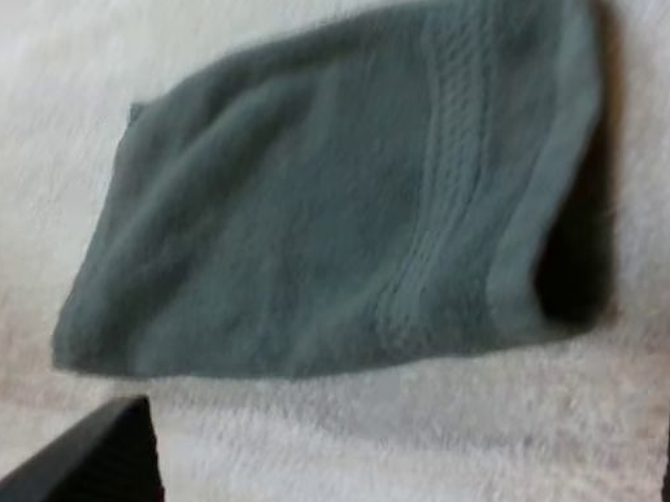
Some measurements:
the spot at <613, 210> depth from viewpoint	28.7 centimetres.
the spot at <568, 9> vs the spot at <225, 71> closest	The spot at <568, 9>.
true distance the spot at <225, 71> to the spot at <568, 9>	18.2 centimetres.
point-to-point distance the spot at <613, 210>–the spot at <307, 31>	18.3 centimetres.
